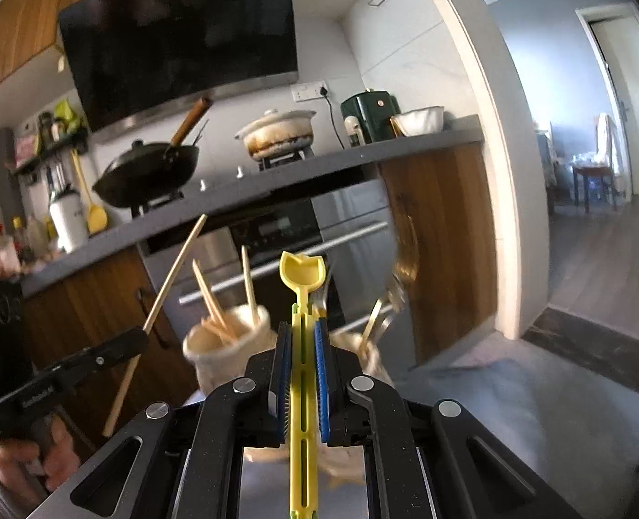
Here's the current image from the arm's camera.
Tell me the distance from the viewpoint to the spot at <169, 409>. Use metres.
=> 0.06 m
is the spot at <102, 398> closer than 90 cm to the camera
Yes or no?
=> yes
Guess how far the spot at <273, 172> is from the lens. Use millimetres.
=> 552 mm
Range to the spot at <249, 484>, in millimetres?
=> 211 mm
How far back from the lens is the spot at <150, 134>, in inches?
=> 36 in
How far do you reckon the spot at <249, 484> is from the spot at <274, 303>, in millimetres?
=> 443 mm
